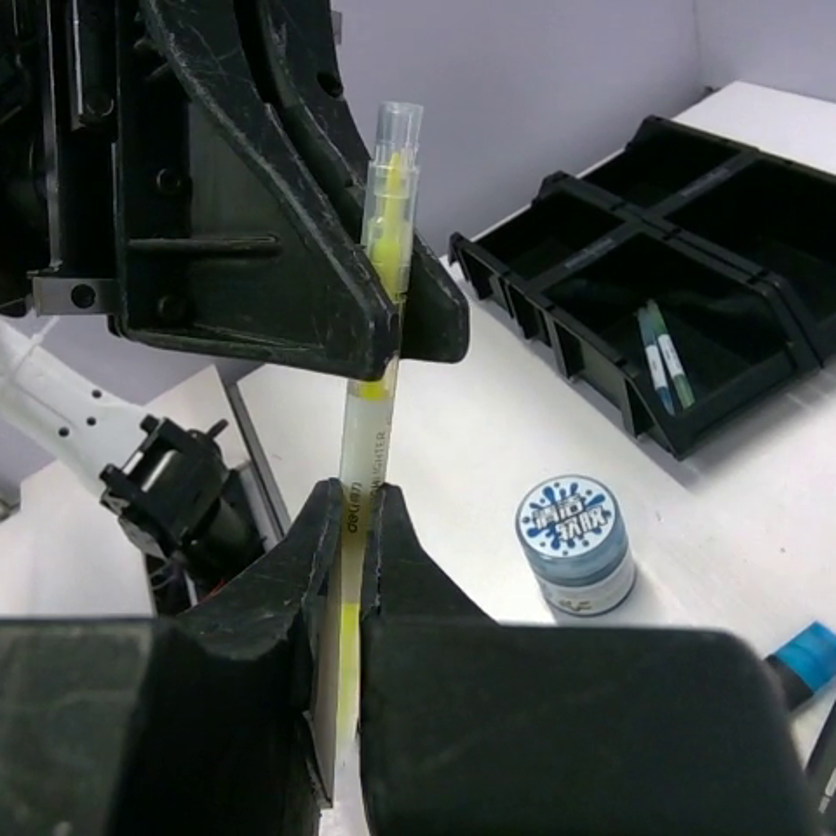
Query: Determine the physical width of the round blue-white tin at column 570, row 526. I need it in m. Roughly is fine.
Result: Approx. 0.06 m.
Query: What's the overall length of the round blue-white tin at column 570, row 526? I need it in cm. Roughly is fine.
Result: Approx. 9 cm.
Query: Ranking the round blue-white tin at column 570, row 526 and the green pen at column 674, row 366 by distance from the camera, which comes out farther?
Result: The green pen.
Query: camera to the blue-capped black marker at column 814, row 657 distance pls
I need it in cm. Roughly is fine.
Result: Approx. 36 cm.
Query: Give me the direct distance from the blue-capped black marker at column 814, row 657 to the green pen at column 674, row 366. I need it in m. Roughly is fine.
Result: Approx. 0.24 m.
